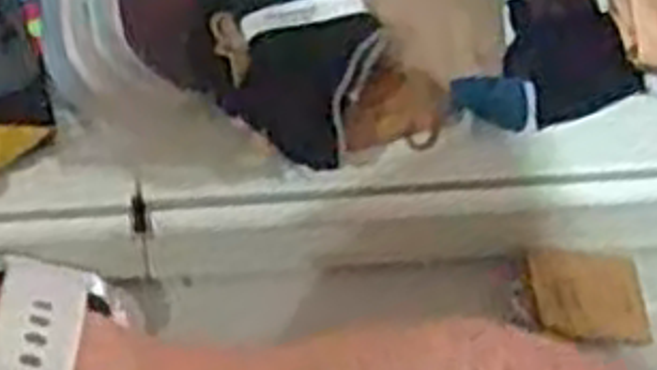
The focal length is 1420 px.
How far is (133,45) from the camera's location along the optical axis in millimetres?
836

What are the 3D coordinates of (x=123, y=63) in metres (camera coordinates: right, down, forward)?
(-0.121, -0.072, 0.829)

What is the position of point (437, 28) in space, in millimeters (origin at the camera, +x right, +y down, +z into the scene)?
(65, -94, 853)

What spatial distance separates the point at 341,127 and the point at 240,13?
93 mm

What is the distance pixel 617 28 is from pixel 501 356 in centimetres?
59.5

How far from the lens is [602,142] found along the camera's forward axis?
859 mm

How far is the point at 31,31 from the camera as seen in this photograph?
2.733 ft

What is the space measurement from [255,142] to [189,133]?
0.040m

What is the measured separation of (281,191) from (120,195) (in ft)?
0.309

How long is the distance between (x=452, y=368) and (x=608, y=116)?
1.875 ft

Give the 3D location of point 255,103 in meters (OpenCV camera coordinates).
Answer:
(-0.043, -0.048, 0.836)

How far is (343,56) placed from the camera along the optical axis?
846 mm

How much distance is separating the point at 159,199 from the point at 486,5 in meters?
0.229

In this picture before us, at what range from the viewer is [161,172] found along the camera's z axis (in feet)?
2.686

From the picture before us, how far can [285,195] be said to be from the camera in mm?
833

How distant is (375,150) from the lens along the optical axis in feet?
2.771

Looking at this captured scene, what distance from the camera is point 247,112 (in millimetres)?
835

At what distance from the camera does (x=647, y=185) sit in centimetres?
85.9
